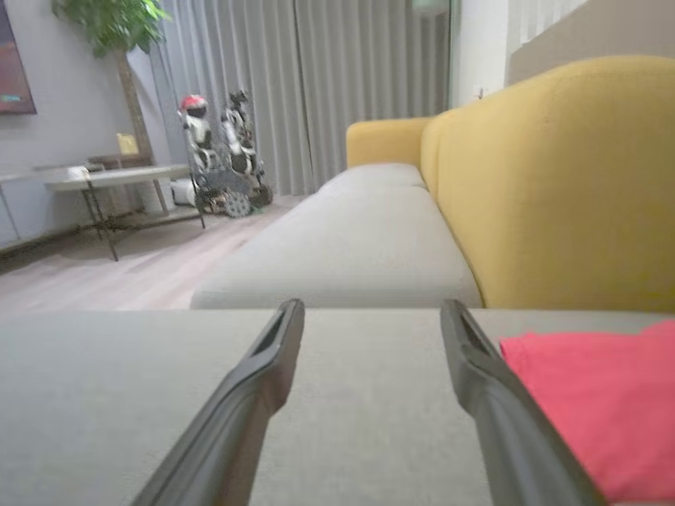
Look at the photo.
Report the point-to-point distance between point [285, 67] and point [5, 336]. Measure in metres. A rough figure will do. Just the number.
3.6

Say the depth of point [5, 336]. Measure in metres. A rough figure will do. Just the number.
0.5

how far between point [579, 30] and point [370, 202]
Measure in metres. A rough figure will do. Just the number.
0.8

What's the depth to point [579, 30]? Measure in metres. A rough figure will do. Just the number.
0.9

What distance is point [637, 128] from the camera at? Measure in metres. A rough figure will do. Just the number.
0.4

